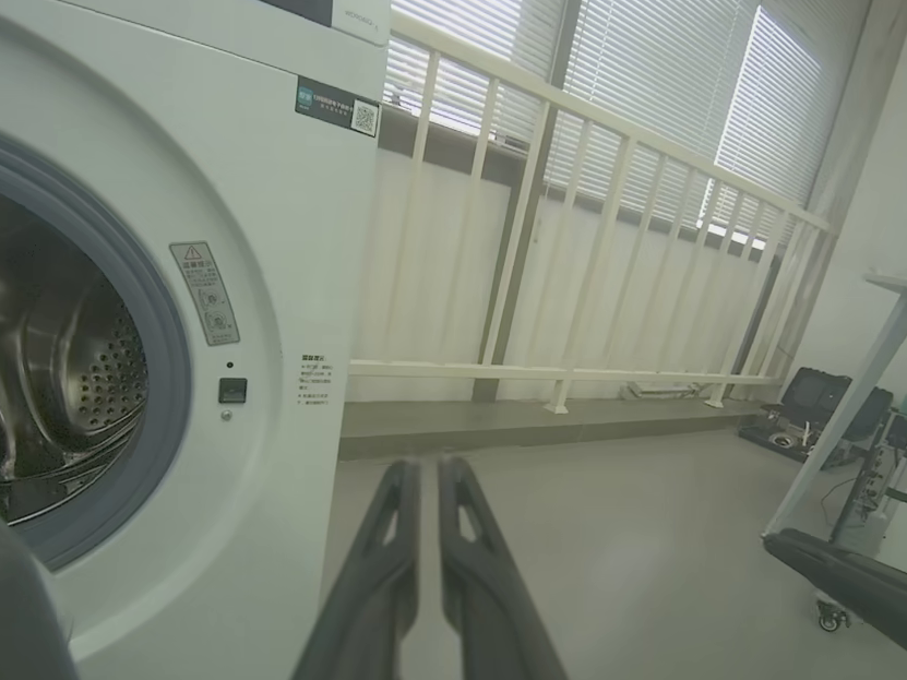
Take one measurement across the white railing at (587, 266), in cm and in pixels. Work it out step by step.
Real span ≈ 82.4 cm
Edge pixels: (562, 411), (615, 116)
Span in the image = sqrt((615 - 562)^2 + (411 - 116)^2) = 300 px
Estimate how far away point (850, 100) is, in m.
1.891
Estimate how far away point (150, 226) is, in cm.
35.6
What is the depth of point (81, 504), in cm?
40.5
